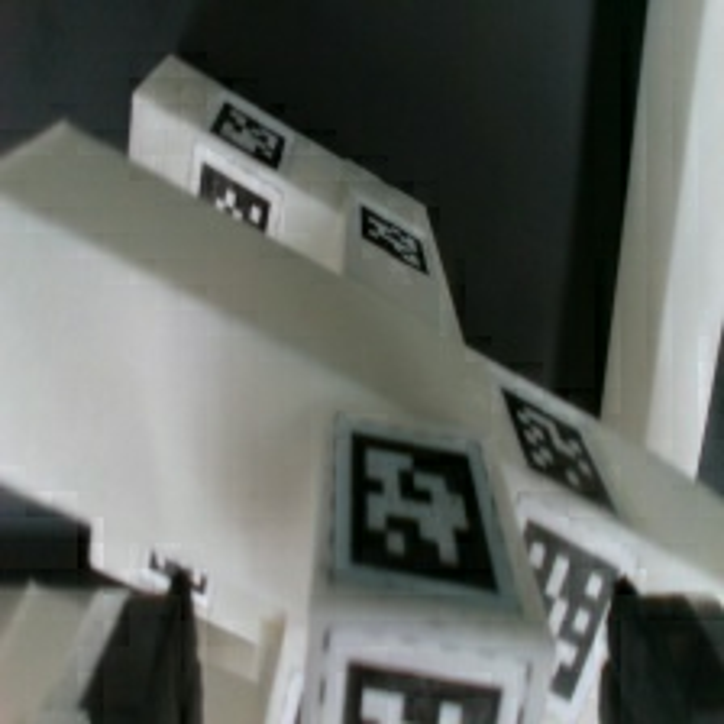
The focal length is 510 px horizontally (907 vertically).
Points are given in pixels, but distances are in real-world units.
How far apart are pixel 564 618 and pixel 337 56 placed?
0.12 m

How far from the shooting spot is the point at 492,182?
0.18 m

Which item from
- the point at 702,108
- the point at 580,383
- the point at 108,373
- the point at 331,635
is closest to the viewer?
the point at 331,635

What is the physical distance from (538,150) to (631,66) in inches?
1.33

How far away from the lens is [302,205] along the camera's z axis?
148mm

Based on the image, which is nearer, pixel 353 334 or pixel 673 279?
pixel 353 334

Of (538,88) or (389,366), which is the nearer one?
(389,366)

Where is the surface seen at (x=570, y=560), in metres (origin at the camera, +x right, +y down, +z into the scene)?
(0.040, 0.023, 0.102)

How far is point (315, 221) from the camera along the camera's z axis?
0.15m

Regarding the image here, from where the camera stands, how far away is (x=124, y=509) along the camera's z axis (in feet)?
0.30

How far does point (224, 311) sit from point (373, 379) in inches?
1.06

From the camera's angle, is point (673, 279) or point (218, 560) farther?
point (673, 279)

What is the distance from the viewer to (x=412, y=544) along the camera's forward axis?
7.1 centimetres

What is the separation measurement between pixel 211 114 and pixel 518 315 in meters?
0.12

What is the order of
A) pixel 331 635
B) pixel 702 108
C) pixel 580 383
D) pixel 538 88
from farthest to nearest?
pixel 580 383 > pixel 538 88 > pixel 702 108 > pixel 331 635

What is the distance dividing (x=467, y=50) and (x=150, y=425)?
12.6cm

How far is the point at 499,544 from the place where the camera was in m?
0.07

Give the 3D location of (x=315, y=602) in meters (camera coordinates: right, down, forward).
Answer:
(-0.006, 0.017, 0.062)

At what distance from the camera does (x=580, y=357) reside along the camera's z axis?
0.20 meters

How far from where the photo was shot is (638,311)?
177mm

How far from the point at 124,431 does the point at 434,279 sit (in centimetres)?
8.6

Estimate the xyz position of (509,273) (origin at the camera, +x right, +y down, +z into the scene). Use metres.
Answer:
(0.052, -0.017, 0.188)

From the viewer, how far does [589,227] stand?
7.29 inches
